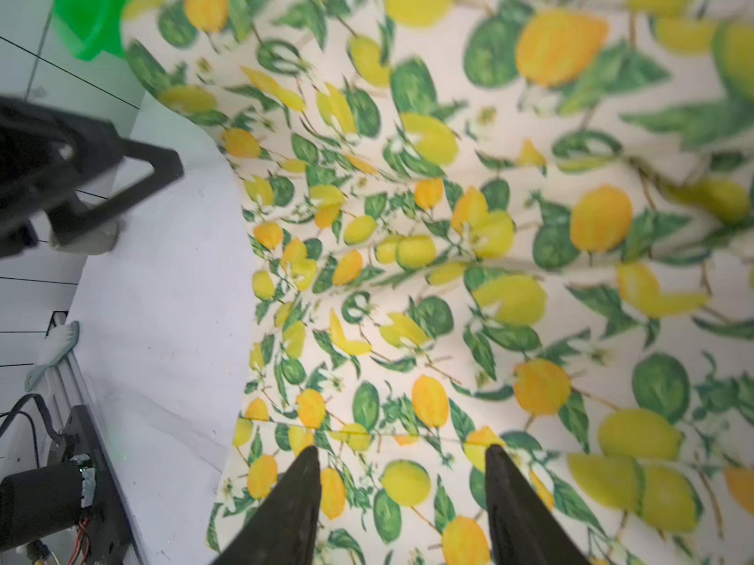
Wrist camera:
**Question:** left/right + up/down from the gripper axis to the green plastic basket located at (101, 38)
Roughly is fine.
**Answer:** 25 cm to the left; 14 cm up

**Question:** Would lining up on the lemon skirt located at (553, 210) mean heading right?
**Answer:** yes

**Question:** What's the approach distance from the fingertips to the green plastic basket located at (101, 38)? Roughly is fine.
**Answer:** approximately 27 cm

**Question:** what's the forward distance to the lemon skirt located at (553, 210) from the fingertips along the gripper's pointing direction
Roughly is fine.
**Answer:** approximately 7 cm

